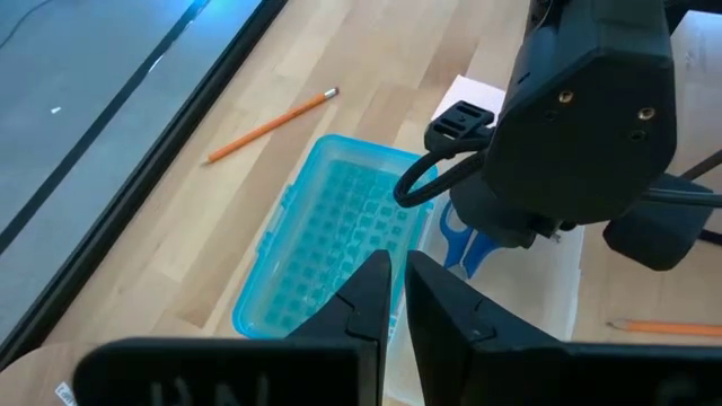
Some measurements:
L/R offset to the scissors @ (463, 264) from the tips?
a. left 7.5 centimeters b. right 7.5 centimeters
b.
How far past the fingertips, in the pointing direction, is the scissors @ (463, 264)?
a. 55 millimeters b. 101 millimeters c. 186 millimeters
c.
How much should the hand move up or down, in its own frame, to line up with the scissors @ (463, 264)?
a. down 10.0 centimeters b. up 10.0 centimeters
a.
